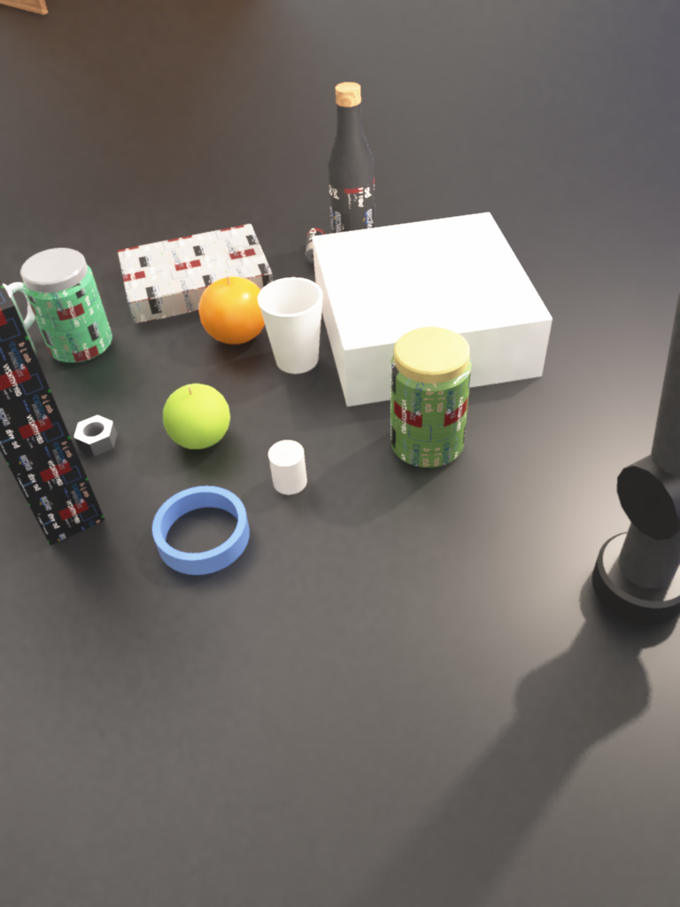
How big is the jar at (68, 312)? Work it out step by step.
True span ≈ 13.6 cm
Edge pixels: (47, 249), (84, 360)
Span in the image = √((84 − 47)² + (360 − 249)²) = 117 px
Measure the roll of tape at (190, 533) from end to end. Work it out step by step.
True span ≈ 8.8 cm
Edge pixels: (157, 545), (245, 515)
Span in the image = √((245 − 157)² + (545 − 515)²) = 93 px
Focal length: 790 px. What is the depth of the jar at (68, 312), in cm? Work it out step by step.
Depth = focal length × true span ÷ span in the image = 790 × 13.6 ÷ 117 = 91.8 cm
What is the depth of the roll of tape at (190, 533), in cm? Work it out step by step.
Depth = focal length × true span ÷ span in the image = 790 × 8.8 ÷ 93 = 74.8 cm
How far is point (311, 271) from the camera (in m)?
1.101
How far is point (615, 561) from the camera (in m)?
0.708
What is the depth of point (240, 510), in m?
0.782
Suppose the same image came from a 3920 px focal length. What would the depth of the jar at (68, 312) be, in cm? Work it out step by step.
Depth = focal length × true span ÷ span in the image = 3920 × 13.6 ÷ 117 = 455.7 cm
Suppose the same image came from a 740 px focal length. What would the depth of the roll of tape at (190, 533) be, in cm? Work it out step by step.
Depth = focal length × true span ÷ span in the image = 740 × 8.8 ÷ 93 = 70.0 cm
